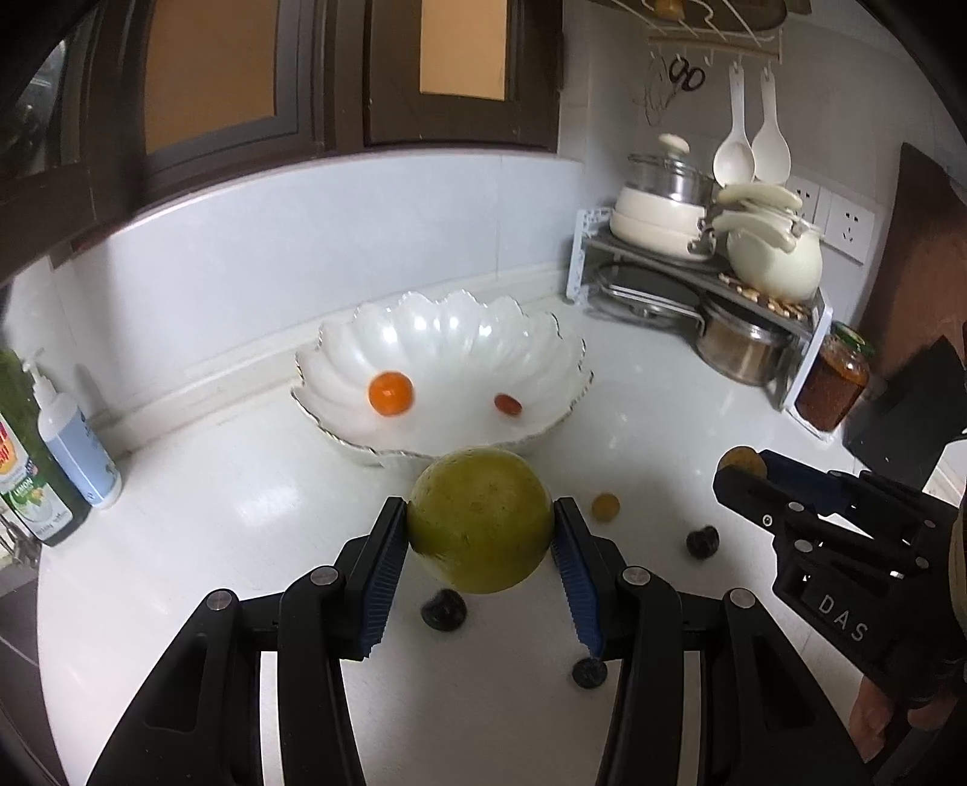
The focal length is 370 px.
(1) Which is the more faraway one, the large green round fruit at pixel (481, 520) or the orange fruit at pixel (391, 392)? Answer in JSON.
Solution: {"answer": "orange fruit"}
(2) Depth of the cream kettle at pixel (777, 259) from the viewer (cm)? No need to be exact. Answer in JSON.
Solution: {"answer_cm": 34}
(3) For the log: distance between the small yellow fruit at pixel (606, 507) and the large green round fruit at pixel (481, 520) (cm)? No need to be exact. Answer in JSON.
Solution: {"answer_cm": 21}
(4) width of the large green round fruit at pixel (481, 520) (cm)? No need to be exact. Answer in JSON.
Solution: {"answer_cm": 4}
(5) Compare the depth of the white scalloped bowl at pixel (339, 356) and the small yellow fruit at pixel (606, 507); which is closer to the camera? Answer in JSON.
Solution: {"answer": "small yellow fruit"}
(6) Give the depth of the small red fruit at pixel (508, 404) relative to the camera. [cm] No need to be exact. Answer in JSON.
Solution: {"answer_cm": 37}
